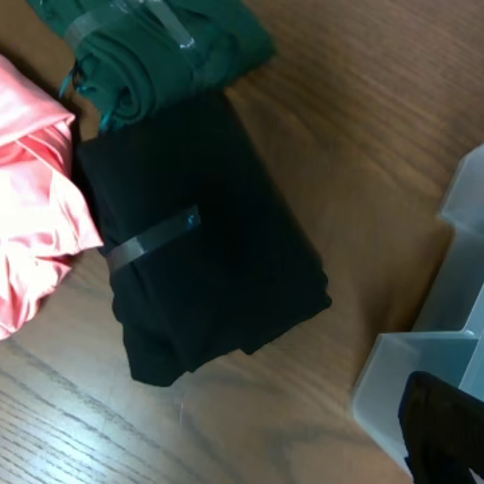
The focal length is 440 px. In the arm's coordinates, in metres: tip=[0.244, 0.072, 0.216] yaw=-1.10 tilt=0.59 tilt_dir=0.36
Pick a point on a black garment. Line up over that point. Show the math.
Black garment: pixel (215, 293)
Going straight down, the gripper lands at: (162, 334)
Gap right in the picture ≈ 0.033 m
Gap up in the picture ≈ 0.025 m
Picture right, in the arm's axes = (cos(yaw), sin(yaw)) = (cos(-1.10), sin(-1.10)) = (0.454, -0.891)
Picture up, in the arm's axes = (-sin(yaw), cos(yaw)) = (0.891, 0.454)
Move = gap right · picture right + gap up · picture up = 0.033 · (0.454, -0.891) + 0.025 · (0.891, 0.454) = (0.037, -0.018) m
New position = tip + move = (0.244, 0.072) + (0.037, -0.018) = (0.281, 0.054) m
Length of the move = √(0.037² + (-0.018)²) = 0.041 m
Lined up before the move (within 0.02 m)? 0.041 ≥ 0.02, so no
